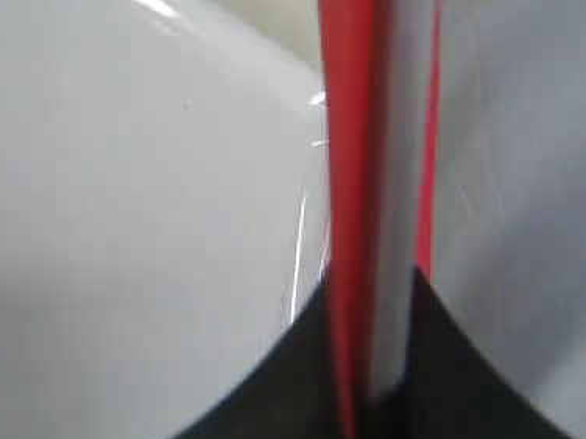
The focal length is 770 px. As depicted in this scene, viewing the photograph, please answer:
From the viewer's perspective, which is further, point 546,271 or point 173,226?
point 546,271

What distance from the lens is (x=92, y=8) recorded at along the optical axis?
277mm

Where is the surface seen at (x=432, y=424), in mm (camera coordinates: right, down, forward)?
(13, 19, 75)

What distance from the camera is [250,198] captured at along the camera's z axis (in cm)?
35.2

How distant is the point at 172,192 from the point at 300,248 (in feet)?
0.290

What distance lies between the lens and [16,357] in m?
0.260

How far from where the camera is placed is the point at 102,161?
0.285 meters

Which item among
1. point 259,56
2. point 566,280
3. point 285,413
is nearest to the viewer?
point 285,413

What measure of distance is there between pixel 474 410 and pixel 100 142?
0.751ft

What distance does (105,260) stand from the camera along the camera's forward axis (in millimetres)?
287

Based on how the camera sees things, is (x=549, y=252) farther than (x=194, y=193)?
Yes

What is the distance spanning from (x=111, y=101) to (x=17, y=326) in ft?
0.276

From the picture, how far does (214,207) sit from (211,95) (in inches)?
1.90

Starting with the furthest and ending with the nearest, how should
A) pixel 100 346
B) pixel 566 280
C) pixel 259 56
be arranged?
pixel 566 280 → pixel 259 56 → pixel 100 346

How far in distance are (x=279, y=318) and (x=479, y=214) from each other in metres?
0.601

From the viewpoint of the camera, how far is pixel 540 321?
87.9 centimetres

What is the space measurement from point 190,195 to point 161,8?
77mm

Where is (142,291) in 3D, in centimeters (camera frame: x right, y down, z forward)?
(-5.6, 2.7, 30.2)

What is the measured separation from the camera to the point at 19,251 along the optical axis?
0.850ft

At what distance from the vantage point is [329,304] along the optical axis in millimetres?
102

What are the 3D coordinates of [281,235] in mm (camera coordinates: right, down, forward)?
(-5, 8, 371)

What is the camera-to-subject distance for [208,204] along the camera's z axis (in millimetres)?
330

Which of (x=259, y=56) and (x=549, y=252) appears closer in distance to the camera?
(x=259, y=56)
